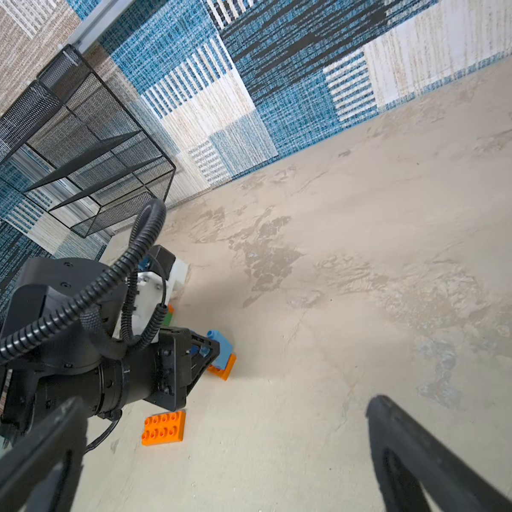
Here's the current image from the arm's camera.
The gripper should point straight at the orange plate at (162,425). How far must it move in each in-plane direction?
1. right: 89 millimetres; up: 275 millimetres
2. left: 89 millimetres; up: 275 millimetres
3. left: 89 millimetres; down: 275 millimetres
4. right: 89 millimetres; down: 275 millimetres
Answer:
3
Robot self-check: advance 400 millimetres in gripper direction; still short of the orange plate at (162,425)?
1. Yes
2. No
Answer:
2
